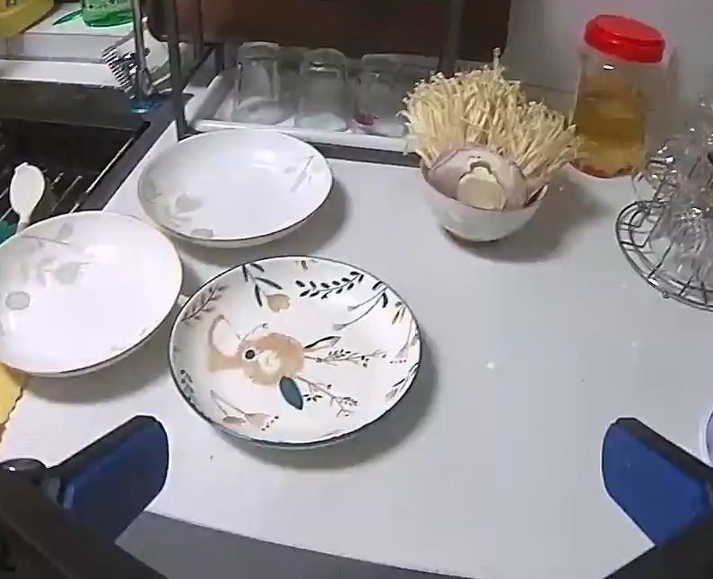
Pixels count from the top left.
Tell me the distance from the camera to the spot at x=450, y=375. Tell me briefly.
Close to 0.505 meters.
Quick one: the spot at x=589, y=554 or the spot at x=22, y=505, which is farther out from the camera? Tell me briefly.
My answer is the spot at x=589, y=554.
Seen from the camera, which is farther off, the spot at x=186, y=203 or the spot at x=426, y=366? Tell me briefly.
The more distant is the spot at x=186, y=203.
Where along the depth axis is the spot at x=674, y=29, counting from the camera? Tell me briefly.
Around 0.685 meters.
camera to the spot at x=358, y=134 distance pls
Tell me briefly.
Looks like 0.710 meters.
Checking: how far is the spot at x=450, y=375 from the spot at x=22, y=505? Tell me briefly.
It comes to 0.439 meters.
